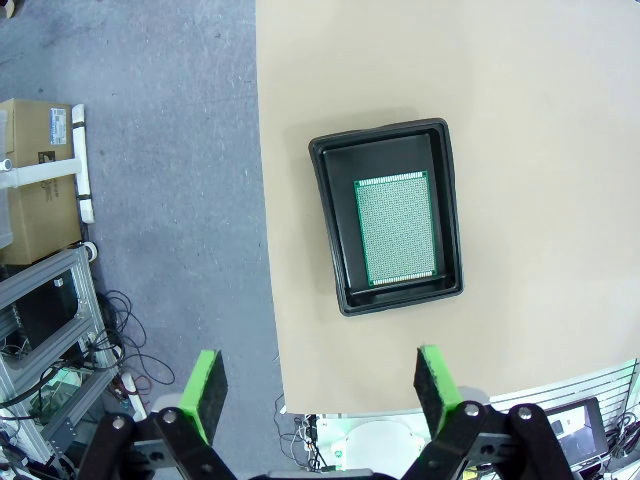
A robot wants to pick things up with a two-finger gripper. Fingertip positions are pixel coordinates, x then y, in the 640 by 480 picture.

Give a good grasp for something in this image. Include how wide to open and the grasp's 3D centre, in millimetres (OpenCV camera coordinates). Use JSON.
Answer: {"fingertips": [[428, 210], [459, 205]], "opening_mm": 36, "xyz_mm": [134, -39, 372]}

